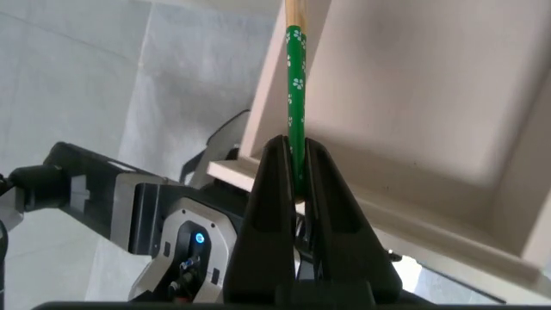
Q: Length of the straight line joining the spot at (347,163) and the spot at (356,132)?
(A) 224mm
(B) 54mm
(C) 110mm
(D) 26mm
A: B
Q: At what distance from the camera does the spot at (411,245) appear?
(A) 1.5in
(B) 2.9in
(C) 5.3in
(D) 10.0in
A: D
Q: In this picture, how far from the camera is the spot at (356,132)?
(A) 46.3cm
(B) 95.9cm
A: A
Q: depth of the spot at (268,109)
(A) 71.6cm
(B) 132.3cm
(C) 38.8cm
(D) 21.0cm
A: C
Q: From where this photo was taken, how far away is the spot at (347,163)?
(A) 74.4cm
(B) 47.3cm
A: B
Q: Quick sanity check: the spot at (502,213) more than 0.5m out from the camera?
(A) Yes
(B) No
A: B
